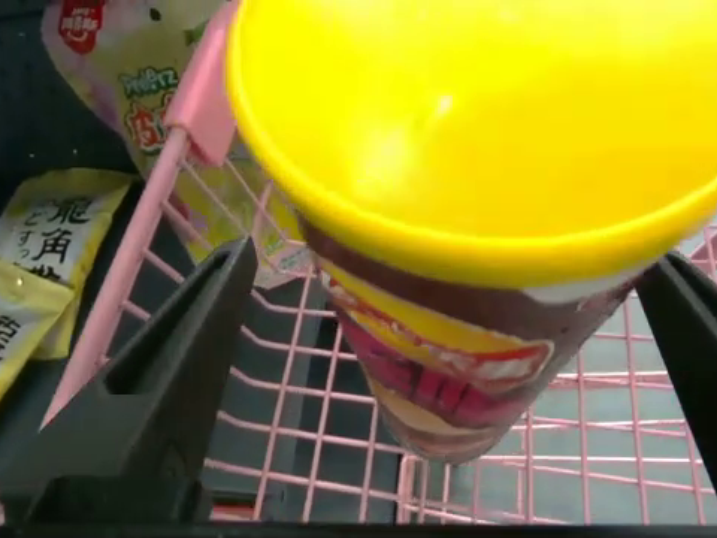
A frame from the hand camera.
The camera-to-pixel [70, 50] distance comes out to 0.336 m.
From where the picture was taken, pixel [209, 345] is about 0.100 m away.
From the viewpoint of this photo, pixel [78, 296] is 0.458 m away.
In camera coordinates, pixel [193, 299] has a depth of 0.104 m.
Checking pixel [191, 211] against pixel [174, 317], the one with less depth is pixel [174, 317].
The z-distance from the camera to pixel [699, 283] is 0.094 m.
